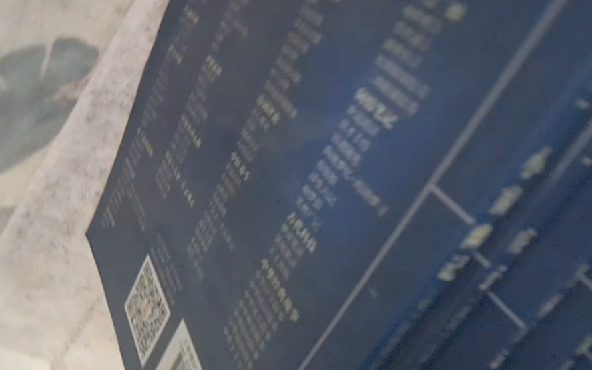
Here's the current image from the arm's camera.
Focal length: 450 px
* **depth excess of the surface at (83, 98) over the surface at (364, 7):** 6.5cm
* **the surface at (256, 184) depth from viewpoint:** 11.0cm
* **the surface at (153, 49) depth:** 14.8cm
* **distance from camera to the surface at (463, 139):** 7.6cm
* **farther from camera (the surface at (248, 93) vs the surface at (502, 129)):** the surface at (248, 93)
